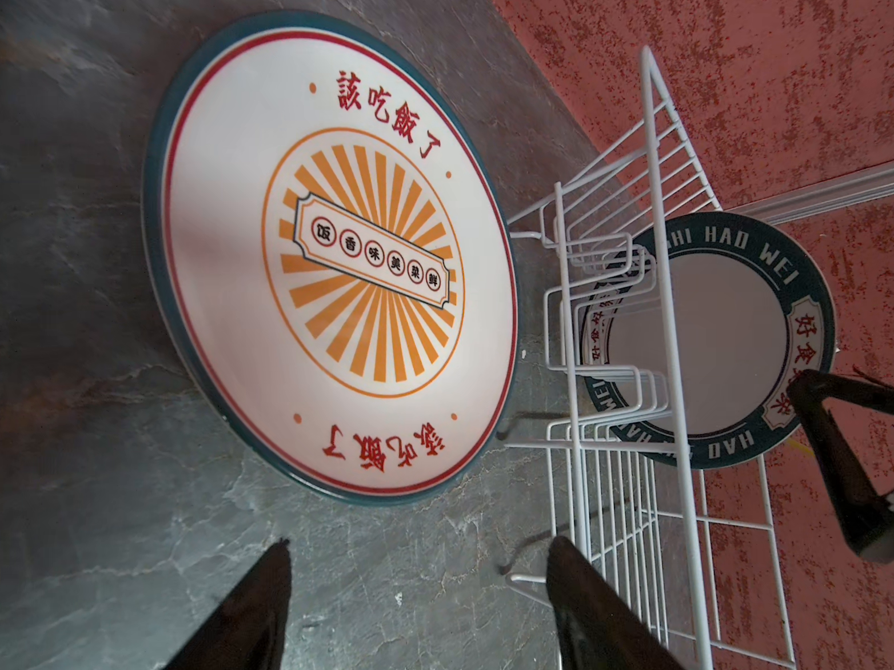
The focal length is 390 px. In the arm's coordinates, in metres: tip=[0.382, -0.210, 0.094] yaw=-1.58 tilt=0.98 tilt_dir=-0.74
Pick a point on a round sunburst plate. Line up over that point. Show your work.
Round sunburst plate: pixel (333, 255)
Going straight down, the gripper lands at: (264, 512)
Offset right in the picture ≈ 0.017 m
Offset up in the picture ≈ 0.101 m
Picture right, in the arm's axes = (cos(yaw), sin(yaw)) = (cos(-1.58), sin(-1.58)) = (-0.009, -1.000)
Picture up, in the arm's axes = (-sin(yaw), cos(yaw)) = (1.000, -0.009)
Move = offset right · picture right + offset up · picture up = 0.017 · (-0.009, -1.000) + 0.101 · (1.000, -0.009) = (0.101, -0.018) m
New position = tip + move = (0.382, -0.210) + (0.101, -0.018) = (0.483, -0.228) m
Length of the move = √(0.101² + (-0.018)²) = 0.103 m
Lined up already (within 0.02 m)? 0.103 ≥ 0.02, so no
